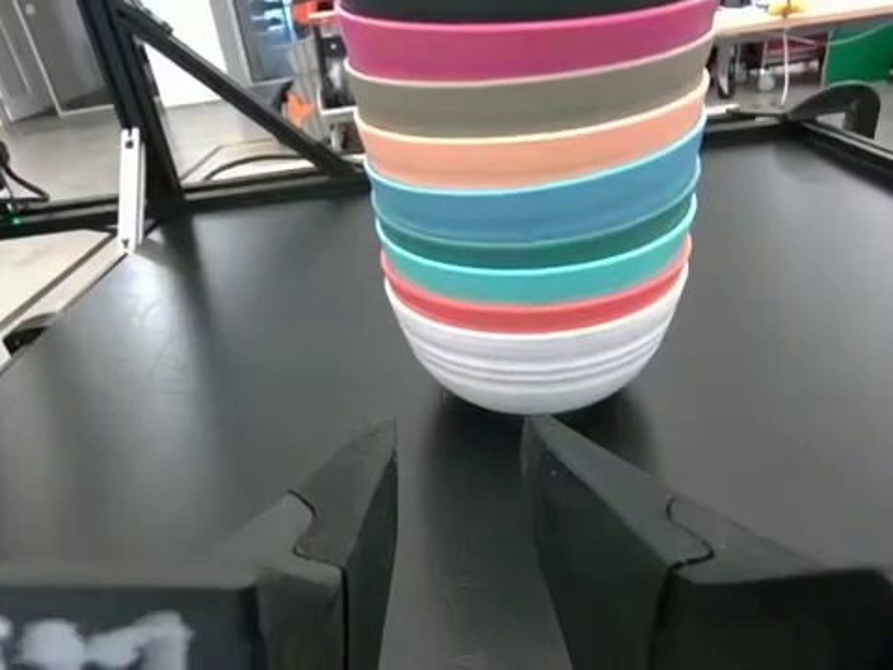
### Compute the up-down displacement of the pale orange bowl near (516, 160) from the gripper's pointing axis in the tool frame.
[A] up by 4.0 cm
[B] down by 4.0 cm
[A] up by 4.0 cm

### What forward advance puts the fingertips level with the pale orange bowl?
[A] 13.3 cm
[B] 32.5 cm
[C] 20.8 cm
[D] 50.8 cm
[A] 13.3 cm

### How far do I shift left or right to line up with the pale orange bowl?
[A] right by 3.2 cm
[B] left by 3.2 cm
[A] right by 3.2 cm

